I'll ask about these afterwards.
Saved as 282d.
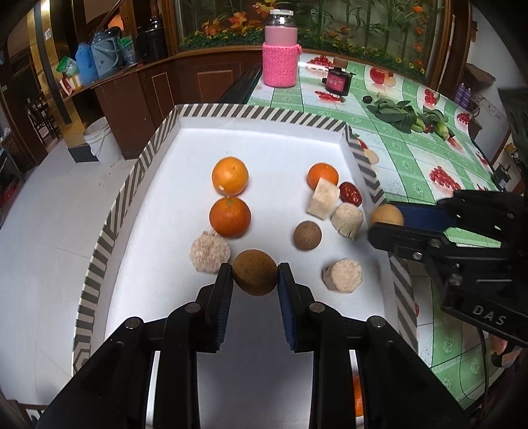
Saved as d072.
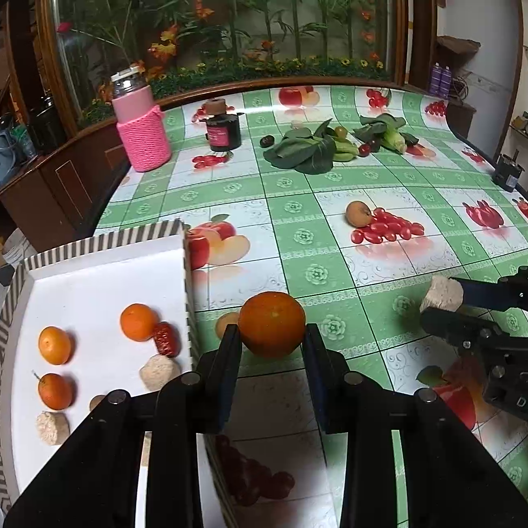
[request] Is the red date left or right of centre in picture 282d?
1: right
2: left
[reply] 1
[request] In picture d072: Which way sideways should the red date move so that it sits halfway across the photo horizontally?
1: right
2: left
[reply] 1
